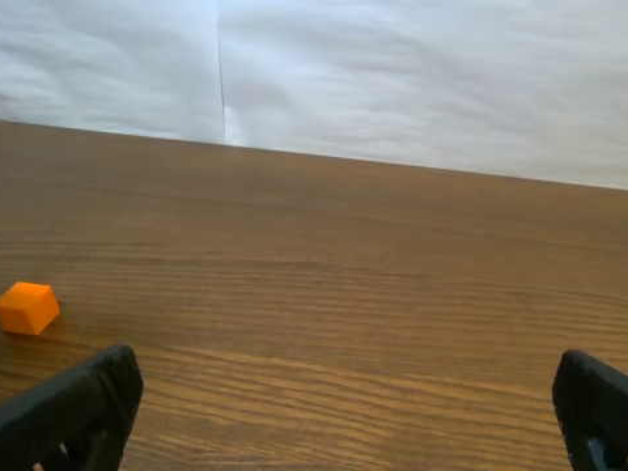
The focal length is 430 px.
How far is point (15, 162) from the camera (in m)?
0.54
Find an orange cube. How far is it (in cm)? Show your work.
Pixel: (25, 310)
Opposite edges: (10, 288), (44, 328)
Span in the image = √((44 - 10)² + (328 - 288)²) = 52 px
Physical span ≈ 3.8 cm
Depth = focal length × physical span / span in the image = 430 × 3.8 / 52 = 31.4 cm
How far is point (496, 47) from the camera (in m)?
0.53
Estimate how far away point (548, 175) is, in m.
0.62
